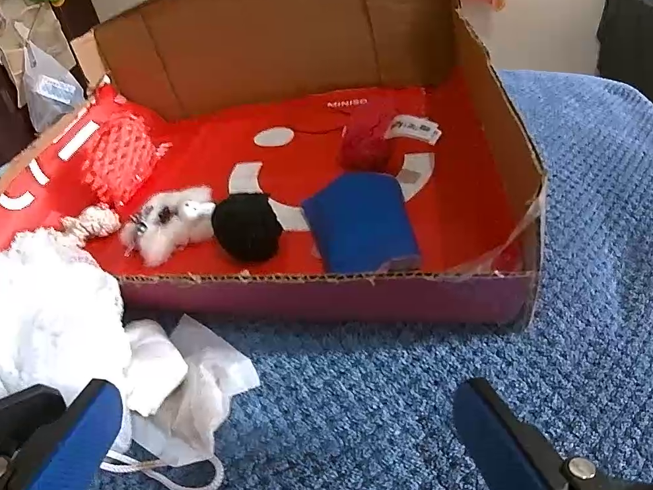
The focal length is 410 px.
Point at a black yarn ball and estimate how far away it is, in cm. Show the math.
Pixel: (246, 226)
Endpoints: (231, 194), (262, 261)
Size in the image = sqrt((262 - 231)^2 + (261 - 194)^2) = 74 px
Physical size ≈ 3.7 cm
Distance from the camera = focal length * physical size / size in the image = 410 * 3.7 / 74 = 20.5 cm
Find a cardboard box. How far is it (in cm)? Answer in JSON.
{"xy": [349, 14], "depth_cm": 28.6}
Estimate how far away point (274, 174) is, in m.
0.264
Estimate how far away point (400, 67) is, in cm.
30.6
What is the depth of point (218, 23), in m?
0.317
